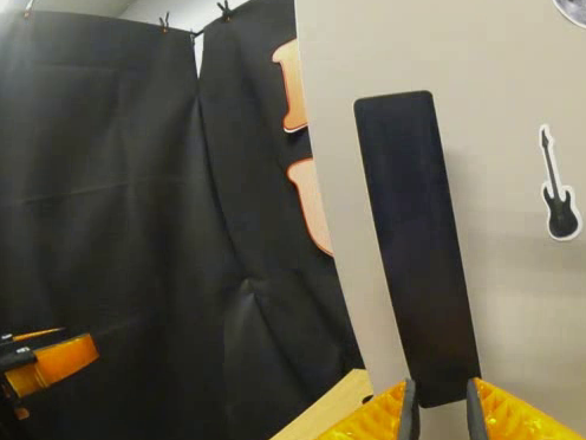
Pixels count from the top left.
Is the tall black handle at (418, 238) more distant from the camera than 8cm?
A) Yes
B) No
A) Yes
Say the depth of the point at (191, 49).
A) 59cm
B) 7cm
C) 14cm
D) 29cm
A) 59cm
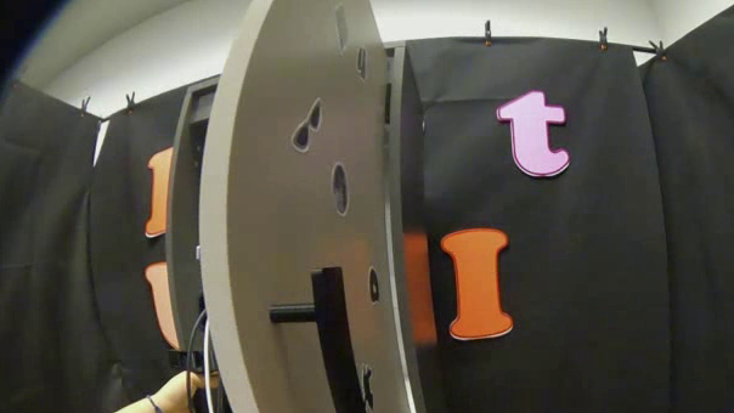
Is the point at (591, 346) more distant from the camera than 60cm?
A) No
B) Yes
A) No
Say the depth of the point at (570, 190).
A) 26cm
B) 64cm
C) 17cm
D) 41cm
D) 41cm
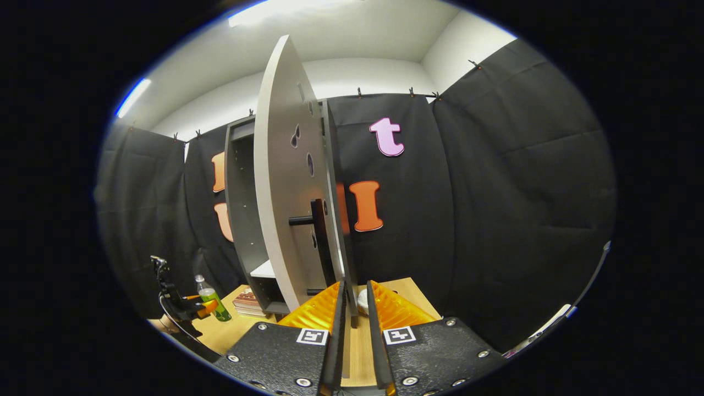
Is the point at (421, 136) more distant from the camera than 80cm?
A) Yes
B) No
B) No
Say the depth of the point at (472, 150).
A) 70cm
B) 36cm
B) 36cm
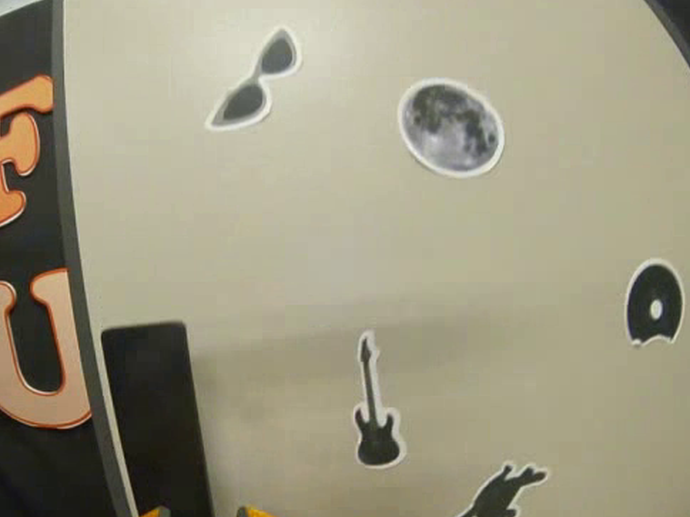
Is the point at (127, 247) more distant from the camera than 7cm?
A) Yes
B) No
A) Yes
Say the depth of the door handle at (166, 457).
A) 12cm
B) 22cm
A) 12cm
